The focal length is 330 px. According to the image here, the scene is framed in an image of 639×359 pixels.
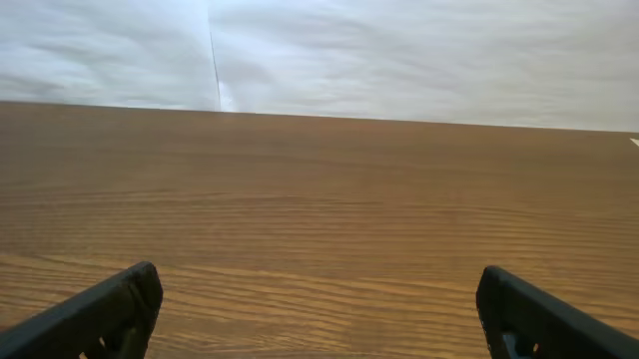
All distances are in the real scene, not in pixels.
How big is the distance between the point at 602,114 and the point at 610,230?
0.326 meters

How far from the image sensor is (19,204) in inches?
15.54

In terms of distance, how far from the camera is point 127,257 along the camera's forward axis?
0.328m

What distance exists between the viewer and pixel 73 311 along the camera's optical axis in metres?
0.069

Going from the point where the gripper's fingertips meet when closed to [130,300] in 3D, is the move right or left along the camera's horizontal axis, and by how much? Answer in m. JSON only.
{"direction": "left", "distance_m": 0.048}

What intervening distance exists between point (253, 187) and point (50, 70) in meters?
0.524

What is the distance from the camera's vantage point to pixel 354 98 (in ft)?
2.002

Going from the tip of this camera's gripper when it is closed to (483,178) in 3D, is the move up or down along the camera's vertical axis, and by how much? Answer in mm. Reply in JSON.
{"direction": "up", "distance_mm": 38}

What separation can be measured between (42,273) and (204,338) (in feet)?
0.601

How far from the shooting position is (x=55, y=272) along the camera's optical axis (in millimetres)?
311

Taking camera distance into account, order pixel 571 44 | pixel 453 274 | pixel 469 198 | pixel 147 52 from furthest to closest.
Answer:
pixel 147 52 → pixel 571 44 → pixel 469 198 → pixel 453 274

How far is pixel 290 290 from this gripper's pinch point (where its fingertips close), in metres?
0.214

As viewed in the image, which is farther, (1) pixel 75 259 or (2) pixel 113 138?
(2) pixel 113 138

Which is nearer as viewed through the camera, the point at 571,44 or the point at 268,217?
the point at 268,217

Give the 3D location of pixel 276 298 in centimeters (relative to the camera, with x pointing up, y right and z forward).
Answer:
(-10.4, -3.7, 29.3)

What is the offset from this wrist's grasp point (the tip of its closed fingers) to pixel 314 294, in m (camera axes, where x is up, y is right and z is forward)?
(-0.071, -0.004, 0.197)

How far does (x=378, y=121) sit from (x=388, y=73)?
8.8cm

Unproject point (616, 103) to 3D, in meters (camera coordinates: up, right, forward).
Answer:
(0.141, 0.526, 0.572)

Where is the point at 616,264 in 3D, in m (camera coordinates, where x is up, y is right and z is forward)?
(-0.084, 0.307, 0.334)

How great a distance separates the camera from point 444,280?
0.313m

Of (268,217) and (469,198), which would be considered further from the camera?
(469,198)

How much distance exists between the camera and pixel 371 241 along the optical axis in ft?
1.162

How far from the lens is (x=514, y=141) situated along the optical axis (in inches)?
22.10

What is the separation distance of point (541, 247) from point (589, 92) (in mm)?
389

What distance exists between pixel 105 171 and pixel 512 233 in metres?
0.536

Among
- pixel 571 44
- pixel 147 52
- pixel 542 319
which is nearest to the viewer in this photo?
pixel 542 319

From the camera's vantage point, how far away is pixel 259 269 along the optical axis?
32.0cm
